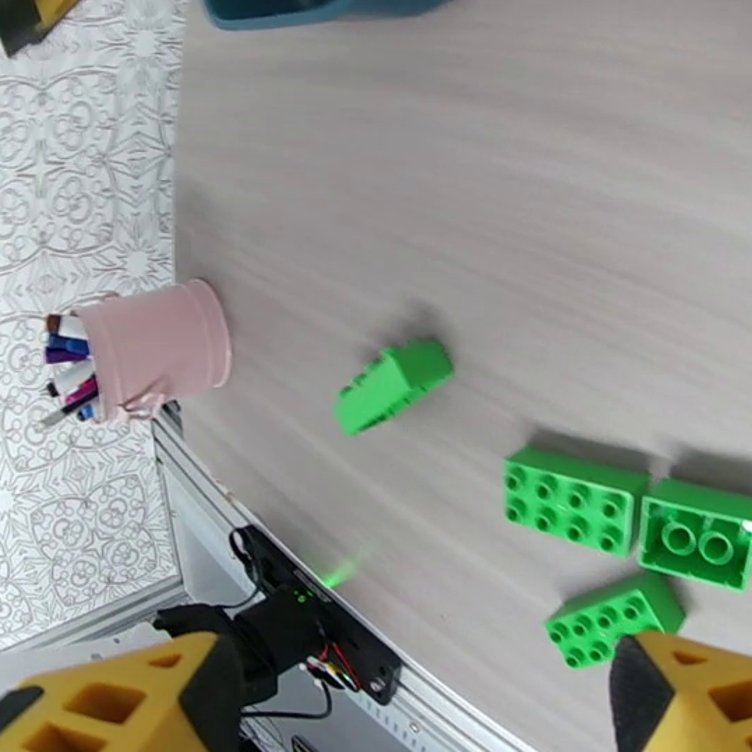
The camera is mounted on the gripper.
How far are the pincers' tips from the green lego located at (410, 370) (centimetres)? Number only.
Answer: 19.2
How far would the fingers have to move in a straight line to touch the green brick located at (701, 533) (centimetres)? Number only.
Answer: 14.8
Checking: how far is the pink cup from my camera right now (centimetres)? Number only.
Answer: 39.7
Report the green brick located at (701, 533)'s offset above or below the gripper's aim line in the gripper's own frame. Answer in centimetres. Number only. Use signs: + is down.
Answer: 5.8
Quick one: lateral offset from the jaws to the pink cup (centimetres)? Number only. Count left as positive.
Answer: 20.0
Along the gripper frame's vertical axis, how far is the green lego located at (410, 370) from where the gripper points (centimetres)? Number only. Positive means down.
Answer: 3.7
